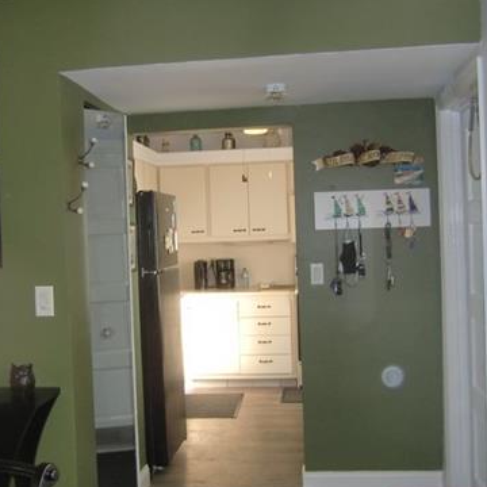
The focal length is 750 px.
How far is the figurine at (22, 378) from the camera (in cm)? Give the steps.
Edges: (22, 363), (22, 394)
Actual size: about 12.5 cm
Size in pixels = 394 - 363 = 31 px
Depth = focal length * actual size / size in pixels = 750 * 12.5 / 31 = 302.4 cm
